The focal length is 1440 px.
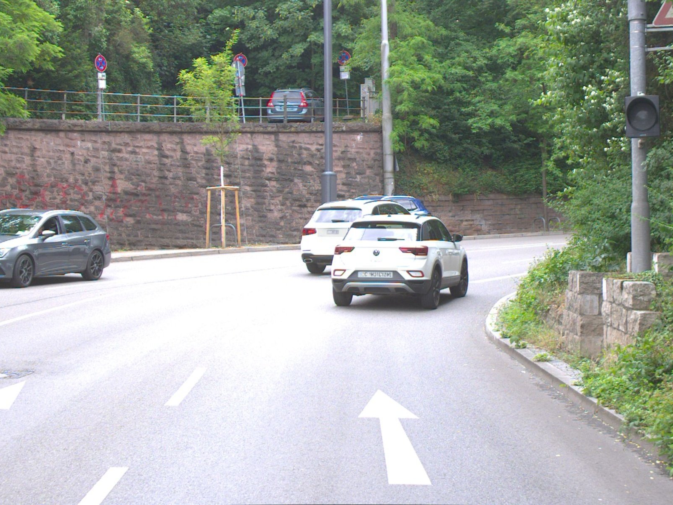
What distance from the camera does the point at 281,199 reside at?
47.3 m

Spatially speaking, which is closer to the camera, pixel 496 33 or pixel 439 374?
pixel 439 374

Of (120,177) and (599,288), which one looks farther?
(120,177)

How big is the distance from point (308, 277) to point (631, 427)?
20.2 meters

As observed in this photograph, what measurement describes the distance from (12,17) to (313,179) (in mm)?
18092

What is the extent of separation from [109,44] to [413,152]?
11919mm

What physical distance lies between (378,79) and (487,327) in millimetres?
42306

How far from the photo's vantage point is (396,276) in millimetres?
23459

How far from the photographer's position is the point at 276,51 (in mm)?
61826

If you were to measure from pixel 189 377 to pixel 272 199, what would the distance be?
3264cm

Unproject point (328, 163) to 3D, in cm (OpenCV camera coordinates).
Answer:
(-28, -298, 4877)

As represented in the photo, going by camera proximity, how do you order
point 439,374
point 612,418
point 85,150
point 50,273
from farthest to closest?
point 85,150, point 50,273, point 439,374, point 612,418

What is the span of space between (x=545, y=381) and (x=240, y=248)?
1016 inches

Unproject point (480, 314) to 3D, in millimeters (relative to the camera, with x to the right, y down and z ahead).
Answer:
(2362, 1008, 23545)

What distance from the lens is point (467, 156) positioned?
176 feet

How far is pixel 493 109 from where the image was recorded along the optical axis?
4989 centimetres

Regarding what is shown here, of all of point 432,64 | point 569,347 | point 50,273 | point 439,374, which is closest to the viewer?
point 439,374

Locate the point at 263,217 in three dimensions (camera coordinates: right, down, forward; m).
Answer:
(-2.36, -1.12, 46.51)

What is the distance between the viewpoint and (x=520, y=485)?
8.80 metres

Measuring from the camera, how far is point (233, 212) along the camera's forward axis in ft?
140

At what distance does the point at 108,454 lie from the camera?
9.77 meters

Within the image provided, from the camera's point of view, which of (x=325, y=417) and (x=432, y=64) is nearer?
(x=325, y=417)

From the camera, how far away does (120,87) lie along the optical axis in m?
52.3
